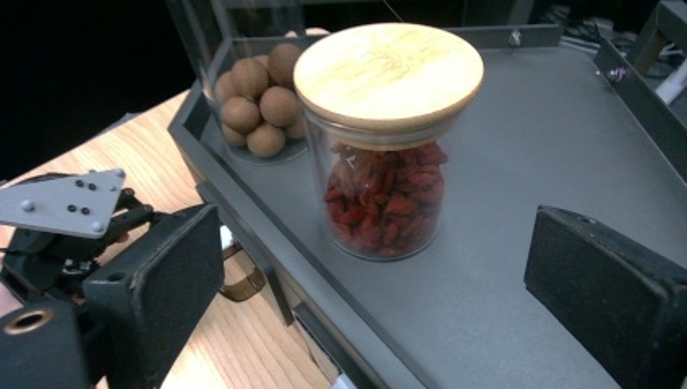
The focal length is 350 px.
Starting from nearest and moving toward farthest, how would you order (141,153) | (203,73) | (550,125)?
(203,73)
(550,125)
(141,153)

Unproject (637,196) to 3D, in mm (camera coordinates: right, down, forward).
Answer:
(156, 2, 185)

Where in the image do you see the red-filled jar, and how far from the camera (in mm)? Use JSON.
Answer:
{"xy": [388, 162], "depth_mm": 125}

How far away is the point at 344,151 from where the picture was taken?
0.412 feet

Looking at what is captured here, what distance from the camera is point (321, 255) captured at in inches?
6.96

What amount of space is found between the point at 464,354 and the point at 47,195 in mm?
244

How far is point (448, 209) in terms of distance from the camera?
7.44 inches

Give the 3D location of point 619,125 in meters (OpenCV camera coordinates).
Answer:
(0.176, -0.044, 0.222)

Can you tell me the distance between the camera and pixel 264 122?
0.210 m

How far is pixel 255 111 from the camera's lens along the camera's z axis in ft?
0.659

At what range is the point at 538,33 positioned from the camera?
27.8cm

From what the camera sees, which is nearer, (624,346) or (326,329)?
(624,346)

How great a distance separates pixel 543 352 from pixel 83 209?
0.850 ft

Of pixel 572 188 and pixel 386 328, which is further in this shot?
pixel 572 188

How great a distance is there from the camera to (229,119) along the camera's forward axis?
0.200 m

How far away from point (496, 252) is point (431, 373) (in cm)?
6.6

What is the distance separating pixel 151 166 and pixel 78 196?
211 mm

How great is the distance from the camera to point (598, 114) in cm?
23.1
